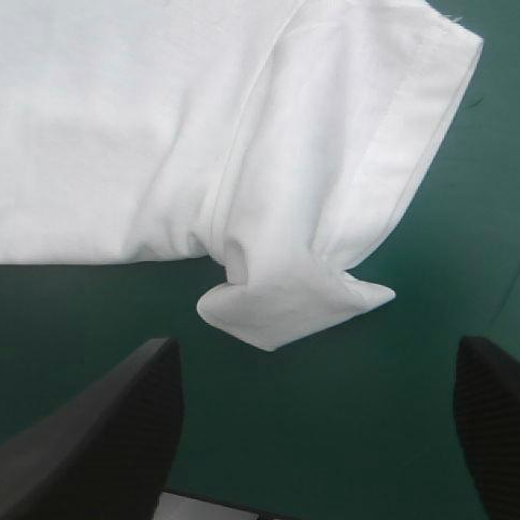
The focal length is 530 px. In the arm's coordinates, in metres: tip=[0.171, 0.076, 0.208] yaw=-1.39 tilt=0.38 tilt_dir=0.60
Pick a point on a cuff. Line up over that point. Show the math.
Cuff: pixel (289, 308)
Going straight down, the gripper lands at: (350, 309)
Gap right in the image ≈ -0.024 m
Gap up in the image ≈ 0.000 m
Image right, in the arm's axes = (cos(yaw), sin(yaw)) = (cos(-1.39), sin(-1.39)) = (0.180, -0.984)
Image up, in the arm's axes = (-sin(yaw), cos(yaw)) = (0.984, 0.180)
Move = gap right × image right + gap up × image up = -0.024 × (0.180, -0.984) + 0.000 × (0.984, 0.180) = (-0.004, 0.024) m
New position = tip + move = (0.171, 0.076) + (-0.004, 0.024) = (0.167, 0.100) m
Distance to move = √((-0.004)² + 0.024²) = 0.024 m
Lined up before moving (within 0.02 m)? 0.024 ≥ 0.02, so no
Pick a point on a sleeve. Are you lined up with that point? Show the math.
Sleeve: pixel (397, 131)
Going straight down, the gripper lands at: (350, 309)
Gap right in the image ≈ 0.017 m
Gap up in the image ≈ 0.078 m
Image right, in the arm's axes = (cos(yaw), sin(yaw)) = (cos(-1.39), sin(-1.39)) = (0.180, -0.984)
Image up, in the arm's axes = (-sin(yaw), cos(yaw)) = (0.984, 0.180)
Move = gap right × image right + gap up × image up = 0.017 × (0.180, -0.984) + 0.078 × (0.984, 0.180) = (0.080, -0.003) m
New position = tip + move = (0.171, 0.076) + (0.080, -0.003) = (0.251, 0.073) m
Distance to move = √(0.080² + (-0.003)²) = 0.080 m
Lined up (within 0.02 m)? 0.080 ≥ 0.02, so no
